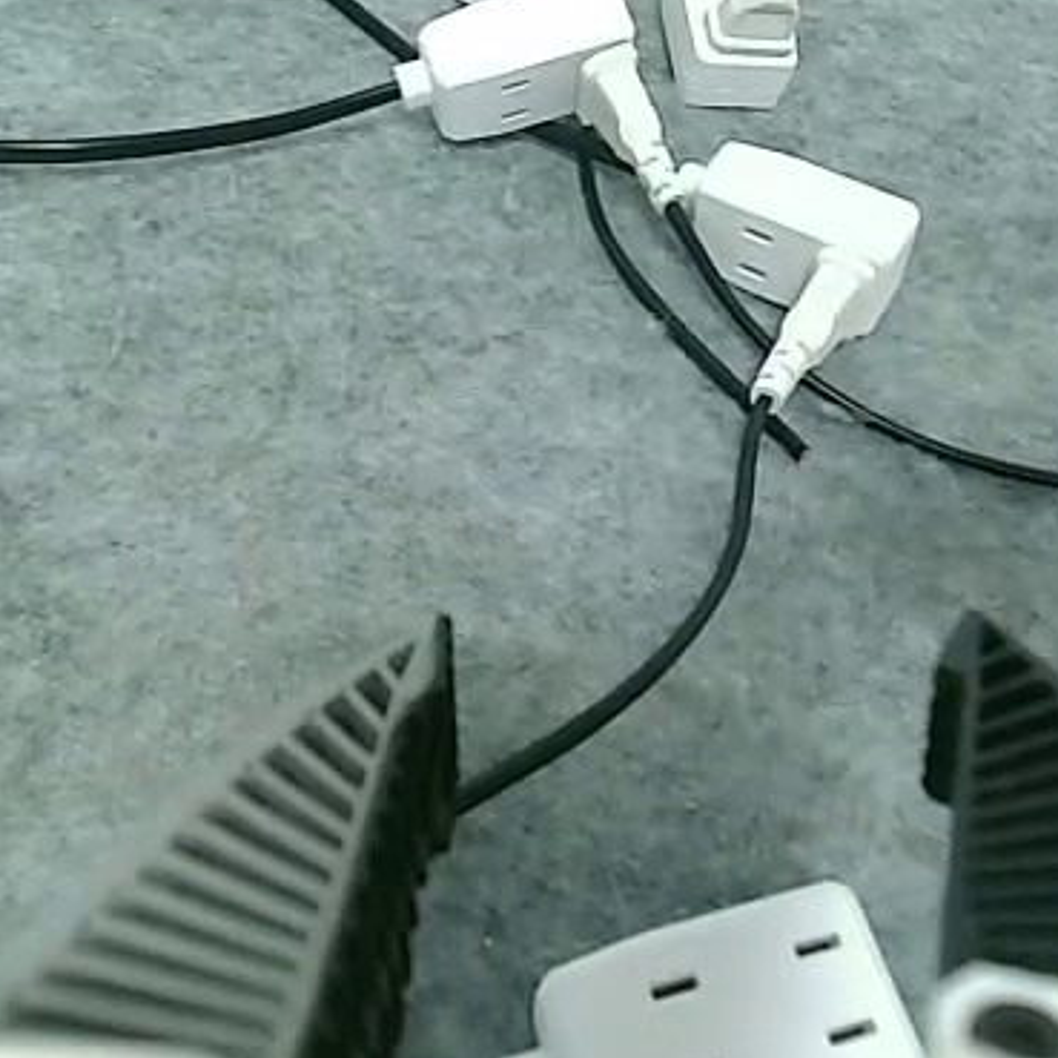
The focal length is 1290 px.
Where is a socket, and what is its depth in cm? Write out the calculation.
Position in the image: (715, 1025)
Opposite edges: (534, 997), (898, 997)
Size in pixels = 898 - 534 = 364 px
Actual size ≈ 5.1 cm
Depth = focal length * actual size / size in pixels = 1290 * 5.1 / 364 = 18.1 cm
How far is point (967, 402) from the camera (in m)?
0.299
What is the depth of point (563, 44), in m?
0.315
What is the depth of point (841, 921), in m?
0.188
